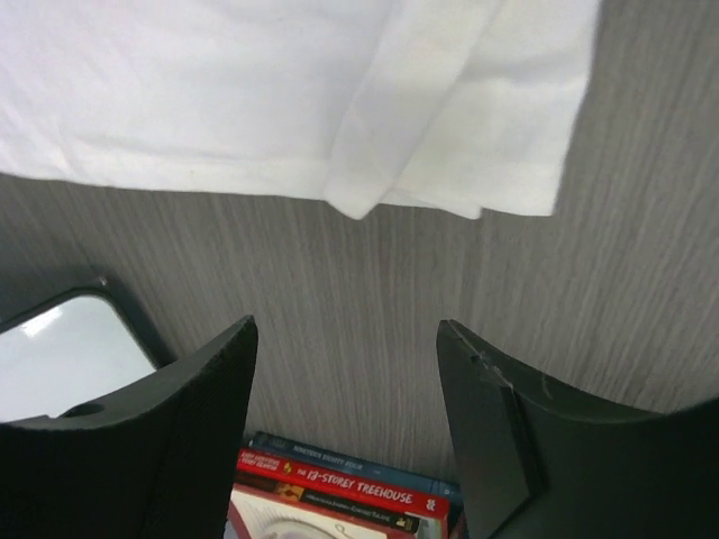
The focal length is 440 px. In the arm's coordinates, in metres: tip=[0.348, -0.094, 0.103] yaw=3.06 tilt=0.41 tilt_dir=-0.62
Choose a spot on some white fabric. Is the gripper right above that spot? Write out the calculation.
White fabric: at (435, 103)
Where the gripper would land: (413, 207)
Error right in the image ≈ 0.009 m
Error up in the image ≈ 0.058 m
Image right, in the arm's axes = (cos(yaw), sin(yaw)) = (cos(3.06), sin(3.06)) = (-0.997, 0.082)
Image up, in the arm's axes = (-sin(yaw), cos(yaw)) = (-0.082, -0.997)
Move = error right · image right + error up · image up = 0.009 · (-0.997, 0.082) + 0.058 · (-0.082, -0.997) = (-0.014, -0.057) m
Target = tip + move = (0.348, -0.094) + (-0.014, -0.057) = (0.334, -0.151) m
Length of the move = √((-0.014)² + (-0.057)²) = 0.059 m
Lined up (within 0.02 m)? 0.059 ≥ 0.02, so no
